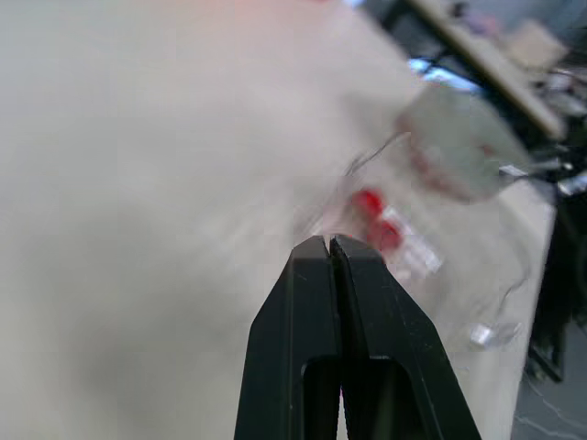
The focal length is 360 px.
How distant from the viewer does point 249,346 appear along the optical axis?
63 millimetres

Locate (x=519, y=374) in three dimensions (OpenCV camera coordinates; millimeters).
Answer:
(202, 136, 324)

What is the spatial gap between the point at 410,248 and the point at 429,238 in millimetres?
39

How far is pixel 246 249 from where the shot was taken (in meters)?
0.234

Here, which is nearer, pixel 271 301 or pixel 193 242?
pixel 271 301

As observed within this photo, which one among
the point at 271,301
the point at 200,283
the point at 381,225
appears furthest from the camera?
the point at 381,225

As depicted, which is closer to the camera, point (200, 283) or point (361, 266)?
point (361, 266)

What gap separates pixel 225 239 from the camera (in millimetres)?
228

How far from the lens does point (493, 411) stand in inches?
11.04

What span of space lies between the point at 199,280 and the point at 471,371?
0.757 feet

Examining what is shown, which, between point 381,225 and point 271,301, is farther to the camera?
point 381,225

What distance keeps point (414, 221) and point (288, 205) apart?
152 millimetres

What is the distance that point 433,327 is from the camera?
2.55 inches

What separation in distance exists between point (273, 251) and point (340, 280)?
17.4 cm

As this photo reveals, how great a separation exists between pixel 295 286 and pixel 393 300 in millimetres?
18

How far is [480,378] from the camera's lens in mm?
291

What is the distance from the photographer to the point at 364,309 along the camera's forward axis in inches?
2.53

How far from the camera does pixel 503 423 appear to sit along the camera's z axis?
0.916 feet

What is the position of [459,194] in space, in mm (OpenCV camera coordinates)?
(210, -37, 460)

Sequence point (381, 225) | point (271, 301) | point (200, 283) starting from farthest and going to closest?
point (381, 225) → point (200, 283) → point (271, 301)

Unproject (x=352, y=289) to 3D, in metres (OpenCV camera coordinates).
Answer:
(0.011, 0.012, 0.069)

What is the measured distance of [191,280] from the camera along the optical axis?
0.199 metres
